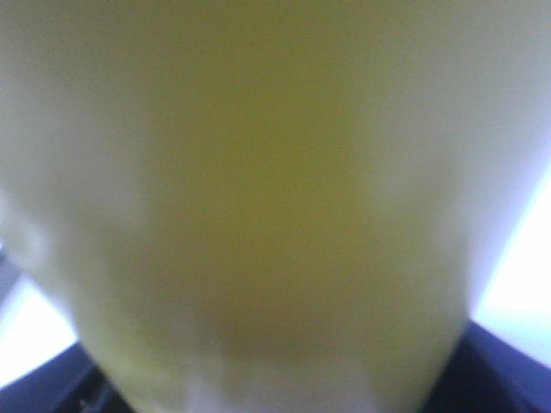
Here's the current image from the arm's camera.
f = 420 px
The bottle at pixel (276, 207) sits 4 centimetres from the camera.
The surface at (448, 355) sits 6 centimetres from the camera.
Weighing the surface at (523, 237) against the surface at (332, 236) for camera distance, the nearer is the surface at (332, 236).
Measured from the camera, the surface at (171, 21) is 4 centimetres away.
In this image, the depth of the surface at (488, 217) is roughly 7 centimetres.
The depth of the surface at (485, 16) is 5 centimetres.
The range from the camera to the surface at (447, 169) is 5 centimetres.
